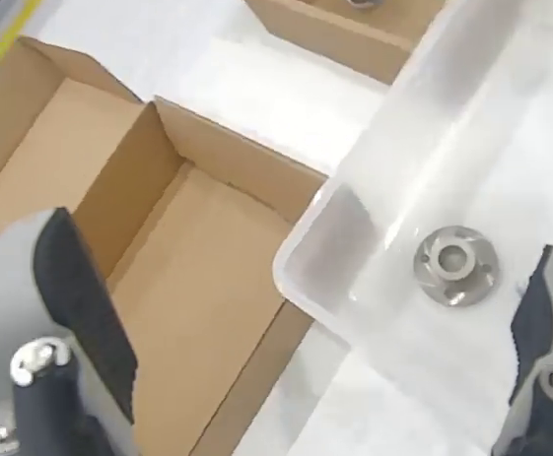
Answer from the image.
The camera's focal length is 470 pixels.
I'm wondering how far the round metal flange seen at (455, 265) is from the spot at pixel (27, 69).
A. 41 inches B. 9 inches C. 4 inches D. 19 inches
D.
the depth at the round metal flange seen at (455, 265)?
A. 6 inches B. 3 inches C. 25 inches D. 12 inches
D.
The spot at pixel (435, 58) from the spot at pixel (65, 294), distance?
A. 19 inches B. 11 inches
B.
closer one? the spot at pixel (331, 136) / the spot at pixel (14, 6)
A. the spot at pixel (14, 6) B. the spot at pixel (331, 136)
B.
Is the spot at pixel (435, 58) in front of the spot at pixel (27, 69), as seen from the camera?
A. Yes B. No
A.
